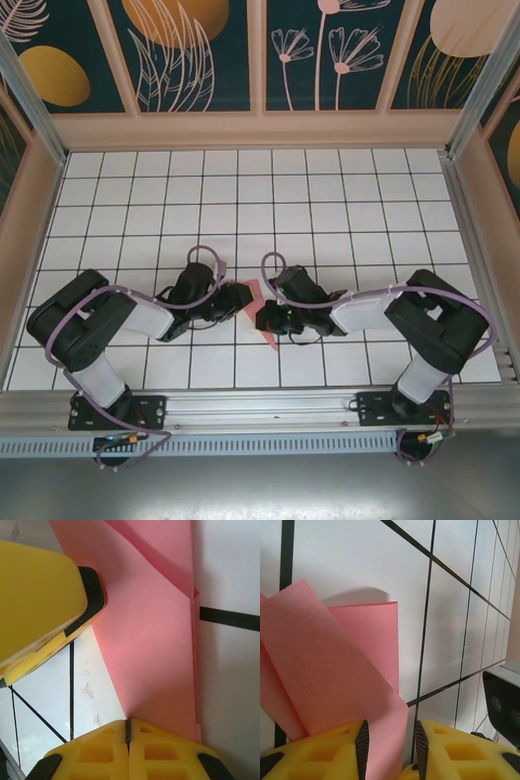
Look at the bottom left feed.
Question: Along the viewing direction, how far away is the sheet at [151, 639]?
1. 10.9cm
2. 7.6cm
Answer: 2

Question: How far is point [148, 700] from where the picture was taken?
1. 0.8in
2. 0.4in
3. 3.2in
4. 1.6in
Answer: 3

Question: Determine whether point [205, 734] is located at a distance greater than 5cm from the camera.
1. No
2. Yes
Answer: 2

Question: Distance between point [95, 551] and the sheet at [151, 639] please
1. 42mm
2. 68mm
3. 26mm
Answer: 1

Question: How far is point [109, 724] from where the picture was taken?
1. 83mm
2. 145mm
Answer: 1

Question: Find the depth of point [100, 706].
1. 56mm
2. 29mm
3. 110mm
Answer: 3

